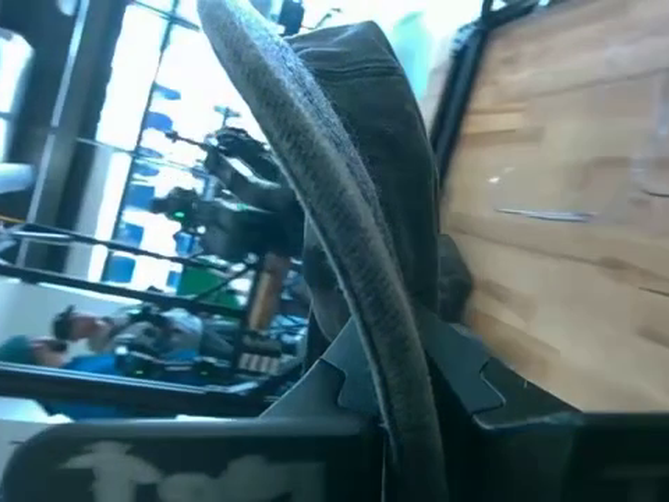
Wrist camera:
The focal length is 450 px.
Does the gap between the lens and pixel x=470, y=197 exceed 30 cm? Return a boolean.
True
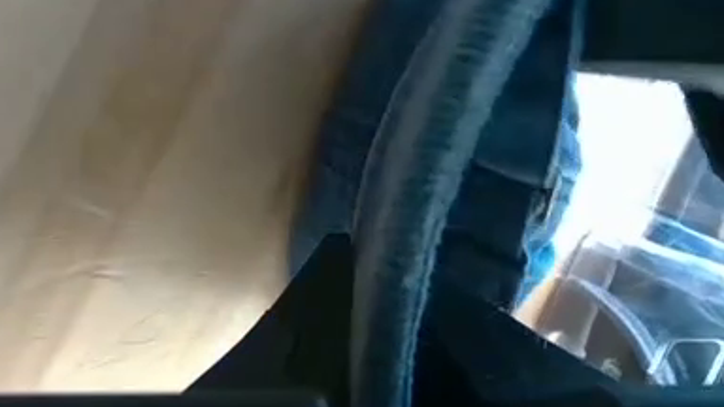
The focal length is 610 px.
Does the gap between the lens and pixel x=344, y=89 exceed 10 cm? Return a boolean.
True
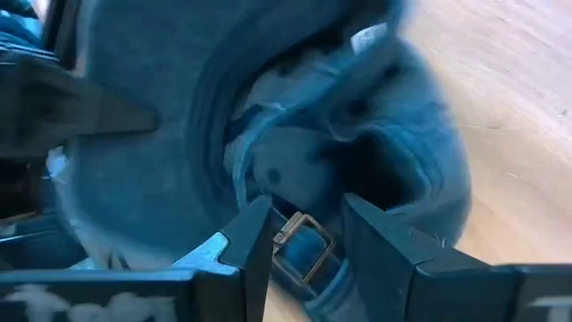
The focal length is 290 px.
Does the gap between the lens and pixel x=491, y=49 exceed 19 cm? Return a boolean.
False
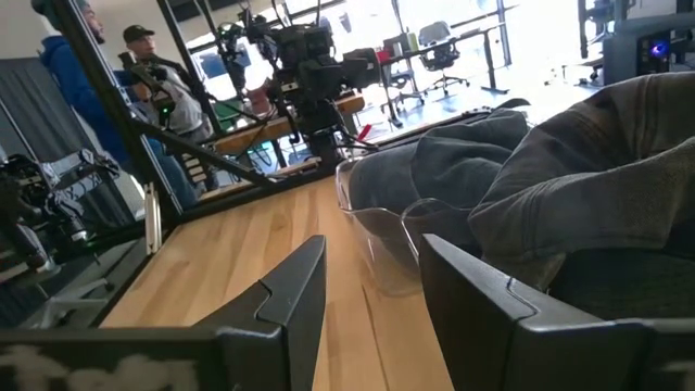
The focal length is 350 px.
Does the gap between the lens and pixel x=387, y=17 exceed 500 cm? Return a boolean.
False
